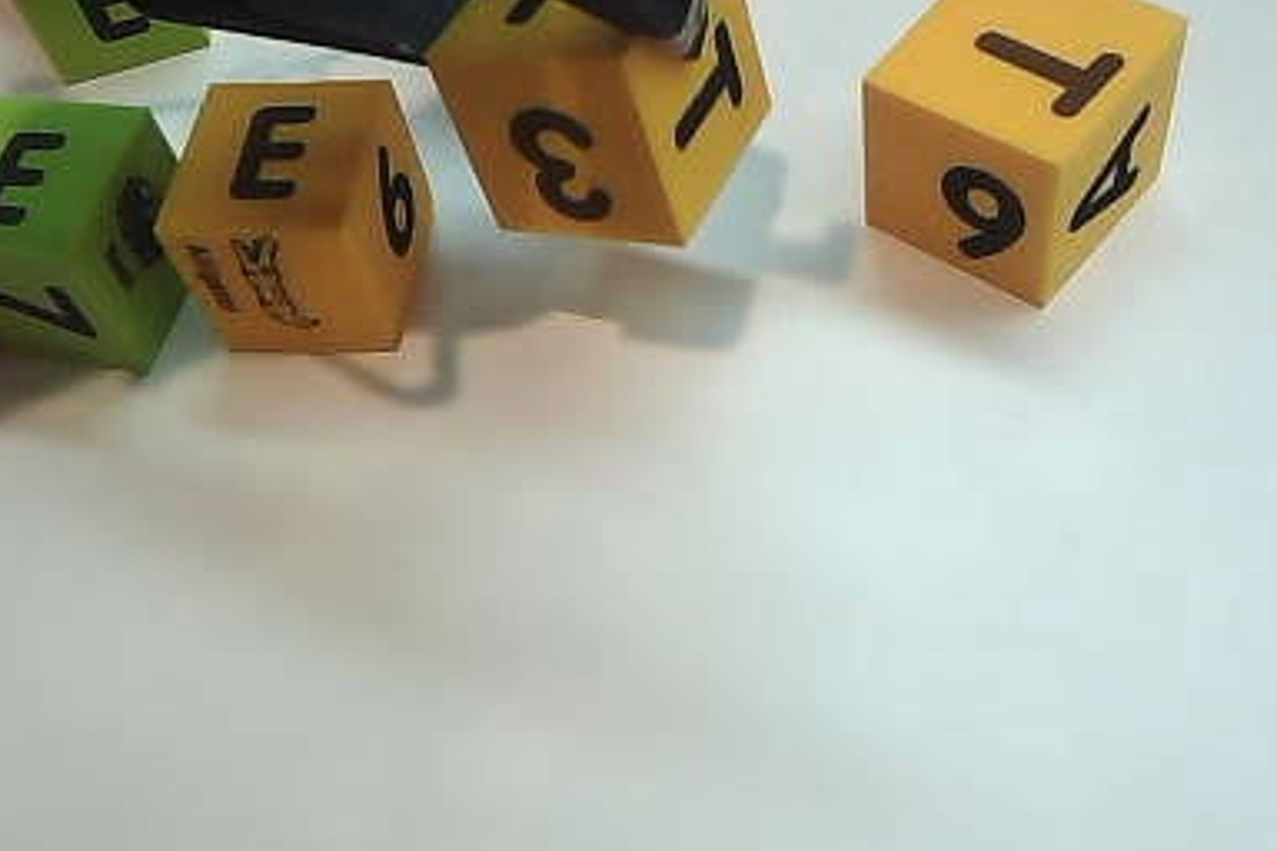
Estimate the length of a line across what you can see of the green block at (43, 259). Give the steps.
Actual size ≈ 6.6 cm
Opposite edges: (34, 350), (59, 102)
Size in the image = √((59 - 34)² + (350 - 102)²) = 249 px
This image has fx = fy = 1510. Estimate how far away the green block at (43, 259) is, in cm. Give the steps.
Depth = focal length × actual size / size in the image = 1510 × 6.6 / 249 = 40.0 cm
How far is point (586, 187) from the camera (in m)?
0.331
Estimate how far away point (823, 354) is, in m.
0.367
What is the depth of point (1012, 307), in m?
0.362
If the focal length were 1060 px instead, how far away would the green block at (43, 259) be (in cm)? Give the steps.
Depth = focal length × actual size / size in the image = 1060 × 6.6 / 249 = 28.1 cm
